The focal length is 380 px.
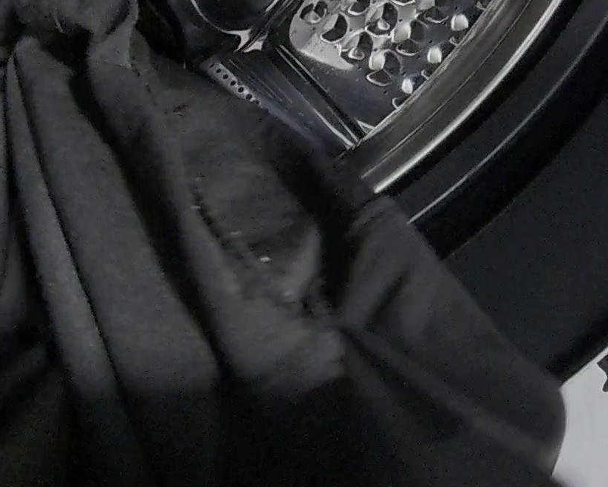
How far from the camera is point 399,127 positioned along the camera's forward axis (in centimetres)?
13.4

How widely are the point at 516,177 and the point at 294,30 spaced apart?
0.253 metres

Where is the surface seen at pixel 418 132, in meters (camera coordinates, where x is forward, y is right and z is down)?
(0.128, 0.040, -0.035)

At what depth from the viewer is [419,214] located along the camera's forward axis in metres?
0.125

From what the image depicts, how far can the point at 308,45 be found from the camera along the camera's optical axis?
11.48 inches

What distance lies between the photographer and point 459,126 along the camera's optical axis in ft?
0.395

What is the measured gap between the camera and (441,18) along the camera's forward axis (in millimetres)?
226

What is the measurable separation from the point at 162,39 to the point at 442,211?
24.1 centimetres

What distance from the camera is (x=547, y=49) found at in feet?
0.341

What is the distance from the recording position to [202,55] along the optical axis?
28.1 centimetres

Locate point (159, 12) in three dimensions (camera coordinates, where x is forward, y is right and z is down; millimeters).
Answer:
(234, -103, -169)

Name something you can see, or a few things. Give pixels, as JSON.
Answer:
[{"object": "black garment", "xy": [130, 324]}]

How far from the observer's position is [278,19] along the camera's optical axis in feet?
0.990
